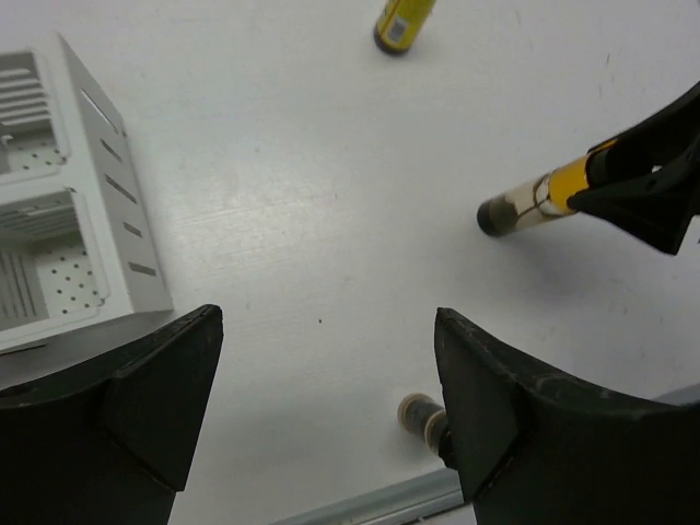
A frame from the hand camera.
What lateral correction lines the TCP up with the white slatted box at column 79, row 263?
left: 21.9 cm

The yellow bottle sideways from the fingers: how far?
right: 5.7 cm

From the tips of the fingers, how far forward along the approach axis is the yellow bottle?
36.4 cm

